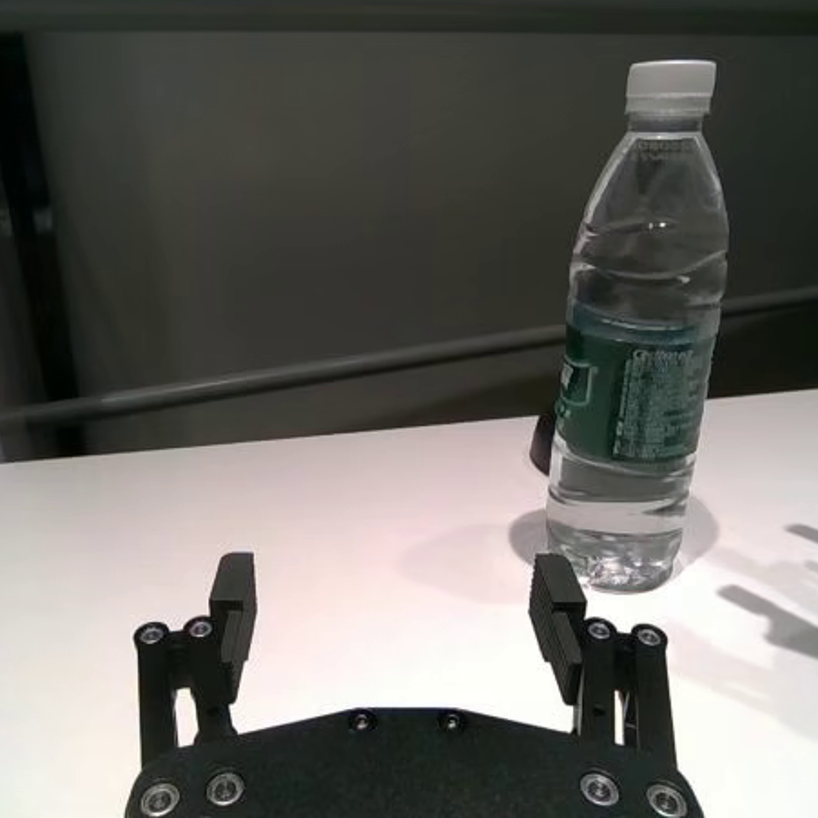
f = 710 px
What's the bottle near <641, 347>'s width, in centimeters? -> 5.9cm.
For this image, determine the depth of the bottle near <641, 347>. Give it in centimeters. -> 27.5cm.
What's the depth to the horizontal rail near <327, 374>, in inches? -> 29.0in.
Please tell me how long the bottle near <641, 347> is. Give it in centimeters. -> 21.9cm.
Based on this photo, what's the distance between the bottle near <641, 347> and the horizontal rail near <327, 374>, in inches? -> 19.0in.
